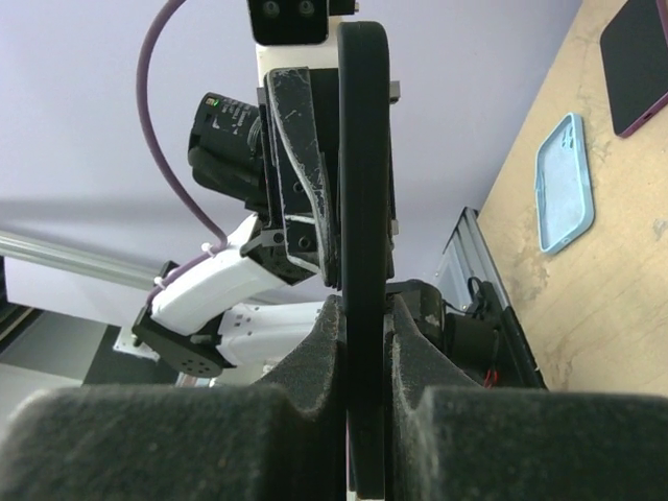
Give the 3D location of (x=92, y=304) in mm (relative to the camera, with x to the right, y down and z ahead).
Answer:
(-573, 129, 1121)

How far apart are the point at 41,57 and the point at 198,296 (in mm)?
448

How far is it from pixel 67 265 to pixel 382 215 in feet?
2.92

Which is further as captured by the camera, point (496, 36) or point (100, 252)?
point (100, 252)

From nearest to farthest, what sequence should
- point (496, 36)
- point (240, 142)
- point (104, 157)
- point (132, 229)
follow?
1. point (240, 142)
2. point (496, 36)
3. point (104, 157)
4. point (132, 229)

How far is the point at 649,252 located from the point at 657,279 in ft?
0.08

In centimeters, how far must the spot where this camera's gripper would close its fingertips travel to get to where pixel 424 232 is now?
64.6

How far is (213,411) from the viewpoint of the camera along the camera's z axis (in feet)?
0.11

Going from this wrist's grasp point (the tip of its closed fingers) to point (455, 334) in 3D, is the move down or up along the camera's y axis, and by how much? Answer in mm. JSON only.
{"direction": "down", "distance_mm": 75}

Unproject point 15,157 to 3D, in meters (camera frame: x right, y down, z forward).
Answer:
(-0.499, -0.146, 0.751)

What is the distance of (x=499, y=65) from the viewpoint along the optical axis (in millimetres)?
609

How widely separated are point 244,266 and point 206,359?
0.17 m

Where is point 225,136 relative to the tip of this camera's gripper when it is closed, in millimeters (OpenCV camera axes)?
(-84, -95, 167)

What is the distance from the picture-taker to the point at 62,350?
10.551 ft

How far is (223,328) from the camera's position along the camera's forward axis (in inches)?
21.06

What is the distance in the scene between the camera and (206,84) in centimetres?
65.9

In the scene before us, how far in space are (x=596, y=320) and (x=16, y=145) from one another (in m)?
0.83

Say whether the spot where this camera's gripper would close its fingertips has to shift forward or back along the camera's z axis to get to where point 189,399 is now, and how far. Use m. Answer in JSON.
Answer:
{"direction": "back", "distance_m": 0.113}

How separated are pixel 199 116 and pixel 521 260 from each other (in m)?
0.39

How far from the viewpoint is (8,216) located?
0.82 meters

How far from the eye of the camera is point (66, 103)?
691mm

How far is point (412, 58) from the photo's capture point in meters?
0.62

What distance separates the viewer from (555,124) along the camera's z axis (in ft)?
1.72

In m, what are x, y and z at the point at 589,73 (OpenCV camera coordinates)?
(0.282, -0.195, 0.478)

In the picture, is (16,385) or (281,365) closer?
(281,365)

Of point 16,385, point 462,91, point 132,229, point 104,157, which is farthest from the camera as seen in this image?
point 16,385

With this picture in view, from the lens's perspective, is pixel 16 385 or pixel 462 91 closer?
pixel 462 91
